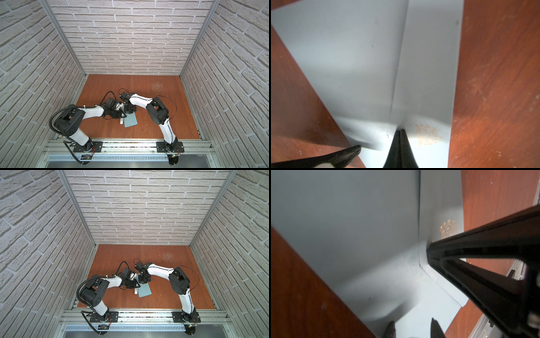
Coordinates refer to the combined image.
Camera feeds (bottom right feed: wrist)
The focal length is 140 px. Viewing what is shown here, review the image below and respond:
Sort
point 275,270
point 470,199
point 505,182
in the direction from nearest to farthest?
point 275,270 < point 470,199 < point 505,182

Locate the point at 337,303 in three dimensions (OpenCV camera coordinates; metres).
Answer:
(-0.033, 0.022, 0.069)

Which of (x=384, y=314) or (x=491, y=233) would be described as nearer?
(x=491, y=233)

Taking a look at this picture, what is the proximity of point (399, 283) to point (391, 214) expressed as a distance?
1.73 inches

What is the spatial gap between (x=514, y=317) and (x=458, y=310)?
12.6cm

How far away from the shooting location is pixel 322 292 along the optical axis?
0.208 feet

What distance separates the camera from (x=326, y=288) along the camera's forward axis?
64 millimetres

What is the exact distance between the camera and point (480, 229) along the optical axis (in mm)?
76

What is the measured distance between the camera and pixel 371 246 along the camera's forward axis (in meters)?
0.073

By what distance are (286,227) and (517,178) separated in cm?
33.8

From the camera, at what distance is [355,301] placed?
0.075 m

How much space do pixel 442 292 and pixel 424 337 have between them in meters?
0.044

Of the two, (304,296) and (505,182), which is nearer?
(304,296)

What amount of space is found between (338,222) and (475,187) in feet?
0.452

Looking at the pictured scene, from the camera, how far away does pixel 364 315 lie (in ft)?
0.268

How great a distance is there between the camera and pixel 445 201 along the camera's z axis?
107mm

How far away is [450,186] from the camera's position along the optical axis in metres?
0.107

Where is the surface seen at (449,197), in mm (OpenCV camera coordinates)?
(37, -44, 110)

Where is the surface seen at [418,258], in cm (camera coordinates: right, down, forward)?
(1.0, 0.3, 10.1)

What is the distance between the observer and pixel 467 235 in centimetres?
8.1

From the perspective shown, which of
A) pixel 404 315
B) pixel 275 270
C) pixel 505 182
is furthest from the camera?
pixel 505 182

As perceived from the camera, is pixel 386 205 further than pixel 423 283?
No

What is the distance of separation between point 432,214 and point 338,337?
0.091 m
